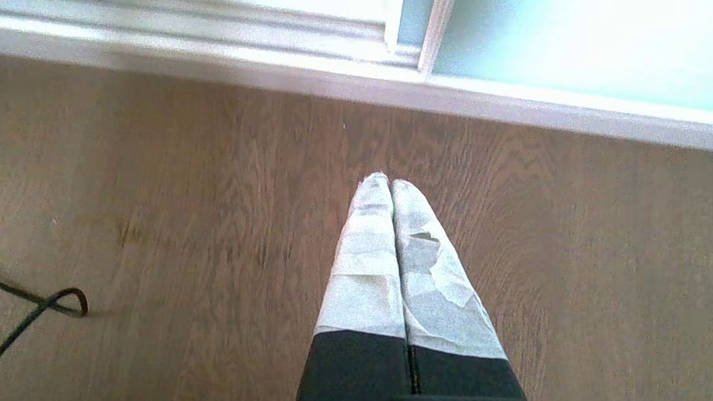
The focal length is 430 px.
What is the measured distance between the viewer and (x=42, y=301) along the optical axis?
1.992 ft

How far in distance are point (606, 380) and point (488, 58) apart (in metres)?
0.49

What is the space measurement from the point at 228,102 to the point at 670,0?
58.2 centimetres

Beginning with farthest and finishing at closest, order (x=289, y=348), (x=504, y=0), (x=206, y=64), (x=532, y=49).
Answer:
(x=206, y=64) → (x=289, y=348) → (x=532, y=49) → (x=504, y=0)

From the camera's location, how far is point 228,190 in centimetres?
65.6

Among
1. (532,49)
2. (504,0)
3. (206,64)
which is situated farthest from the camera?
(206,64)

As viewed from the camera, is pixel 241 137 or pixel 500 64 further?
pixel 241 137

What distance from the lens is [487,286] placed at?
638 mm

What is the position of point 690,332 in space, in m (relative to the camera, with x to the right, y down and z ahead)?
(0.504, 0.200, 0.635)

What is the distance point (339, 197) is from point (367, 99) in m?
0.17

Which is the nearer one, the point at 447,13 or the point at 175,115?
the point at 447,13

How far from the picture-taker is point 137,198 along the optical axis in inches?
25.52

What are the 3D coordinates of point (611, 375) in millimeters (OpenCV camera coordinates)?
(374, 257, 616)

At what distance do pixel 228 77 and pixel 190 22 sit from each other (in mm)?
94

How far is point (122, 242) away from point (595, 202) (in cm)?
73.5

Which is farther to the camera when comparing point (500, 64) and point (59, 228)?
point (59, 228)

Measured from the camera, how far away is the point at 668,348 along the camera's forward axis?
0.63m

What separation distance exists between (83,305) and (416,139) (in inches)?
22.10

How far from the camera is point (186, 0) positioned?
2.160 feet

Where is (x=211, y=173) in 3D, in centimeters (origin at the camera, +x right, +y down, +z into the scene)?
(-22.6, -4.1, 66.1)

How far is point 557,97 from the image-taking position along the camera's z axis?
2.038 ft

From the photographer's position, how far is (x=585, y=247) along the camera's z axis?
2.160 ft

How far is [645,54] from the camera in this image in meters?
0.51
